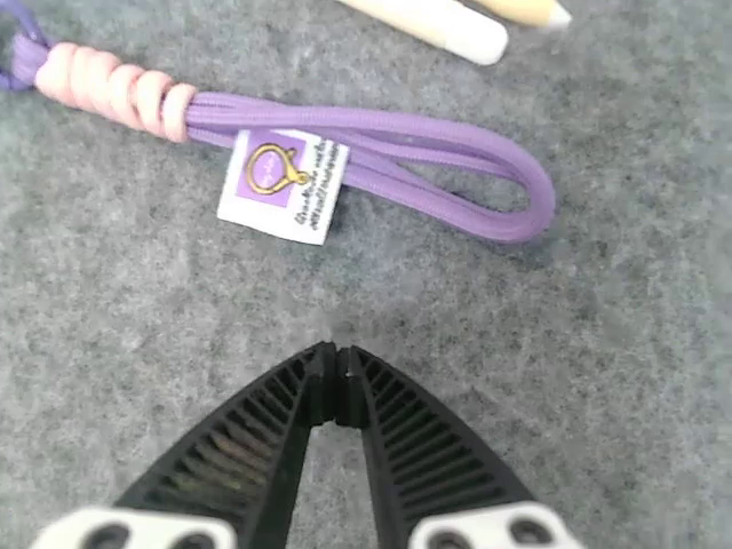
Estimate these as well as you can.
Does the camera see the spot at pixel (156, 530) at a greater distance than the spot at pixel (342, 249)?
No
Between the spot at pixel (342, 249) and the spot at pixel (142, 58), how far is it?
7.6 cm
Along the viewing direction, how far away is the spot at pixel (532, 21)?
14.5 cm
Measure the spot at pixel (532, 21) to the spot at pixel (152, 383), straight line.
14.1 cm
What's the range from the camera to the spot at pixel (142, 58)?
14.2 cm
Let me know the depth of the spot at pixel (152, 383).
13.1 cm
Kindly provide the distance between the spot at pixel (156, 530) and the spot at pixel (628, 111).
14.9 cm
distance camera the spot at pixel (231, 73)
14.3 cm
